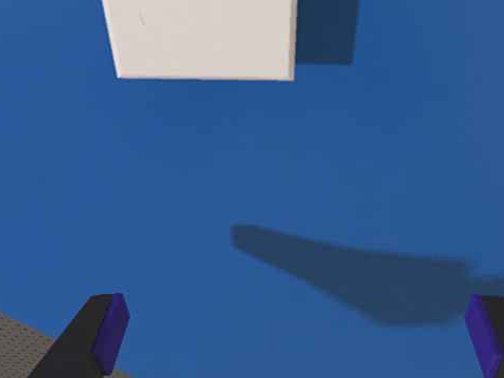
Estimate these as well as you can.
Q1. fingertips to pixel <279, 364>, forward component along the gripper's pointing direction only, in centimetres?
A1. 4.1 centimetres

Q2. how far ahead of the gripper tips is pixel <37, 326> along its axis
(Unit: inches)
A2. 1.5 inches

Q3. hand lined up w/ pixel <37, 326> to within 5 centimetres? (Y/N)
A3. N

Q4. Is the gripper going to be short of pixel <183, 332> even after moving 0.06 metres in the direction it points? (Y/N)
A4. N

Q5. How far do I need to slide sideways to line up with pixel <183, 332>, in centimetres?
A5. 4.4 centimetres to the left

